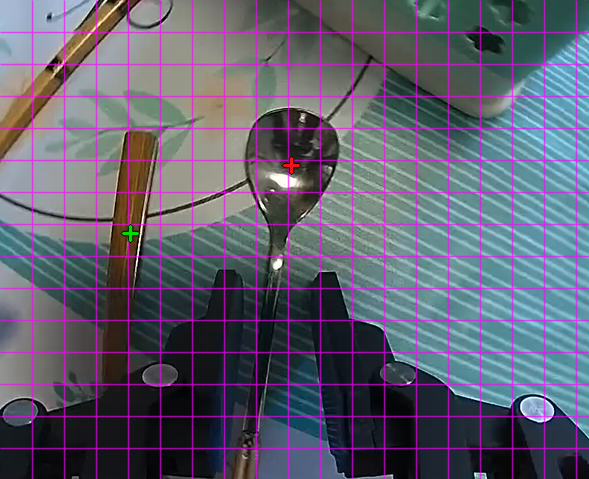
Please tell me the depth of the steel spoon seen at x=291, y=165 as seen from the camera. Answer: 11.2 cm
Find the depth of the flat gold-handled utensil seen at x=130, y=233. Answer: 10.8 cm
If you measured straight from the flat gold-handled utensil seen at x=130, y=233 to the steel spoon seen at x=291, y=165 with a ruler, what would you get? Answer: 4.3 cm
